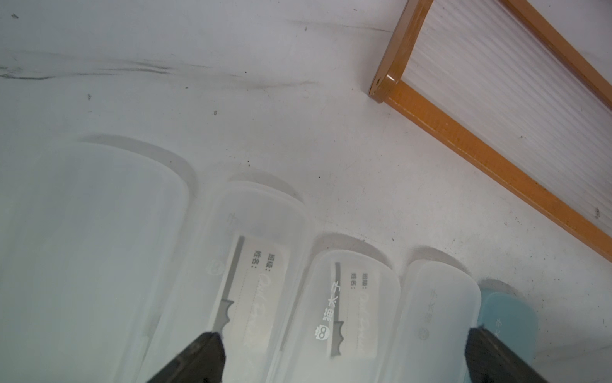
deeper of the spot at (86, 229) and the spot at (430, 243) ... The spot at (430, 243)
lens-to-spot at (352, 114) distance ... 218 mm
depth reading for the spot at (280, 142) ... 202 mm
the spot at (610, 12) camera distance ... 322 mm
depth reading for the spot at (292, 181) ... 202 mm
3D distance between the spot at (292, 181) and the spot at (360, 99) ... 90 mm
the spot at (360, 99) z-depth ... 220 mm
